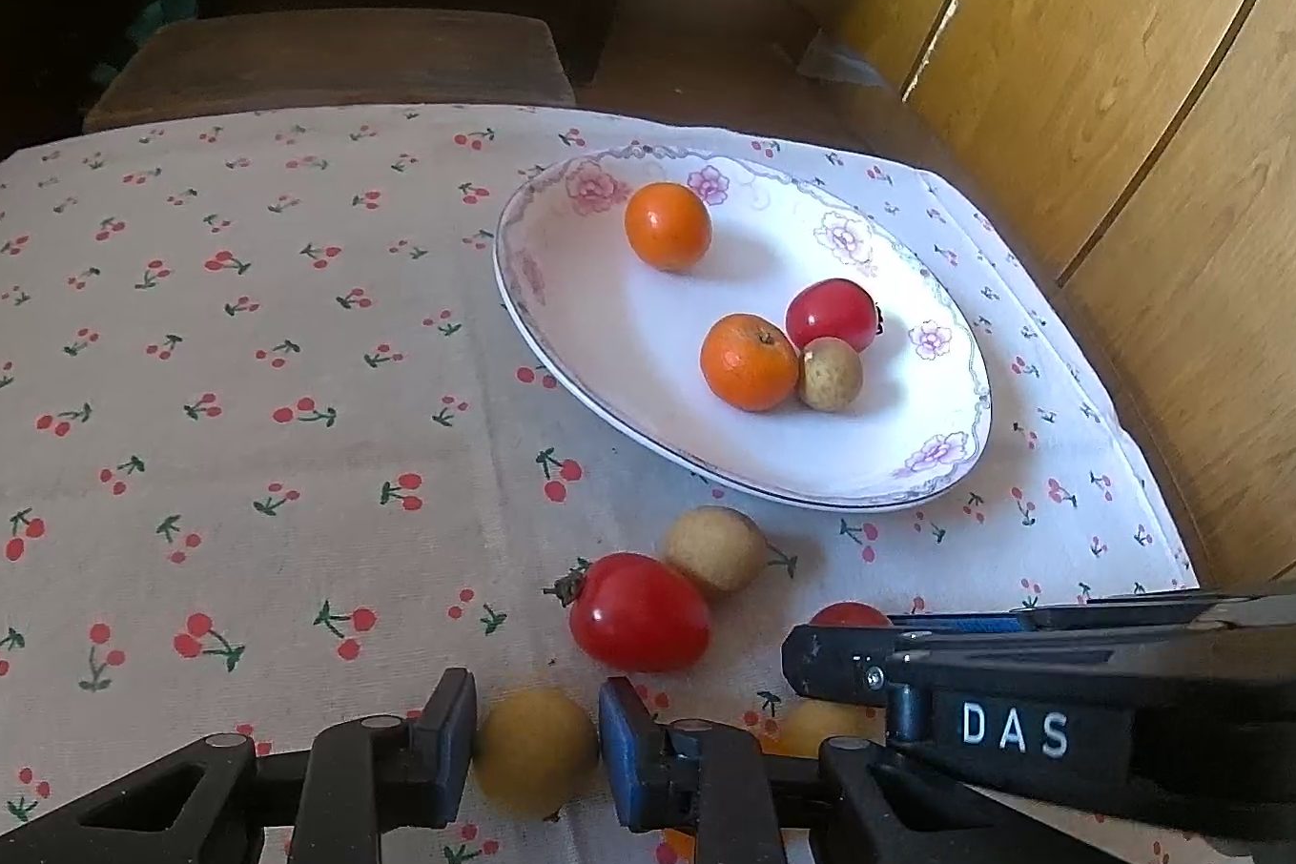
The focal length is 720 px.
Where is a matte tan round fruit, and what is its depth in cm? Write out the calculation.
Pixel: (535, 743)
Edge pixels: (503, 806), (565, 694)
Span in the image = √((565 - 503)² + (806 - 694)²) = 128 px
Actual span ≈ 2.7 cm
Depth = focal length · actual span / span in the image = 720 · 2.7 / 128 = 15.2 cm
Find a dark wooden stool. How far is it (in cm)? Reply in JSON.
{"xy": [302, 58], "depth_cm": 33.5}
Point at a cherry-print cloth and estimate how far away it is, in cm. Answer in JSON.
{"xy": [201, 438], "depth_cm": 19.6}
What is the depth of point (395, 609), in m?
0.18
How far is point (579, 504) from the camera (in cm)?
20.9
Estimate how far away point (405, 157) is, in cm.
29.4
